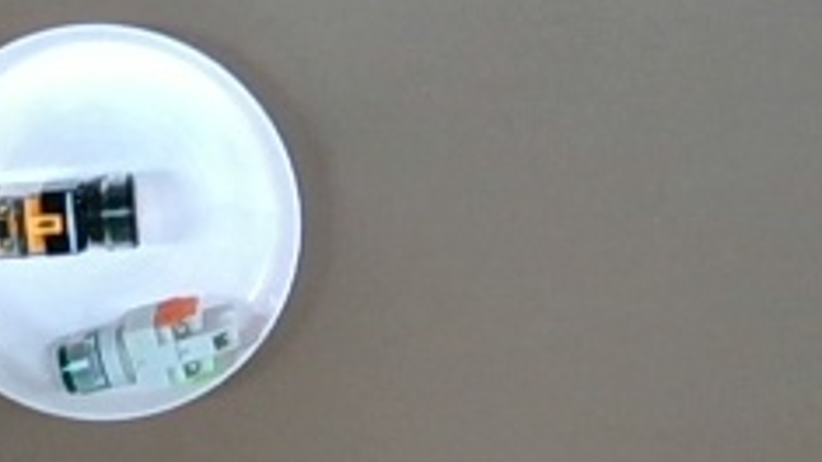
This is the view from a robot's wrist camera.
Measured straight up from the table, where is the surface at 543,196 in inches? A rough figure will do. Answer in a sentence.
Its height is 0in.

